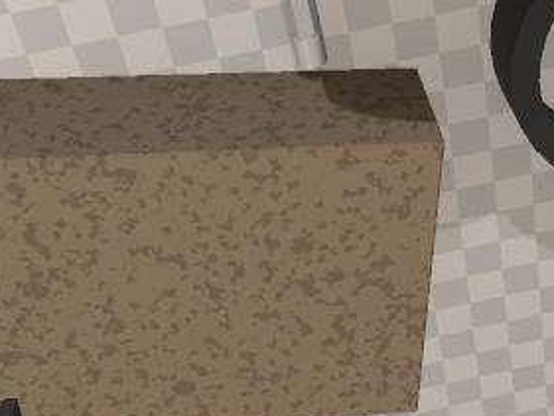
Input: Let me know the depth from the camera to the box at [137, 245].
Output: about 26.7 cm
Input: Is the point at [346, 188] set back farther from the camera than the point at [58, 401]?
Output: no
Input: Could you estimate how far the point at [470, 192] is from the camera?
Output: about 31.8 cm
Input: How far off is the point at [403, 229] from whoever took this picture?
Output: about 27.0 cm
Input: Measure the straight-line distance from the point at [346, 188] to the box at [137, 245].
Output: about 5.8 cm
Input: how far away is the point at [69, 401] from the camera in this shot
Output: about 30.0 cm
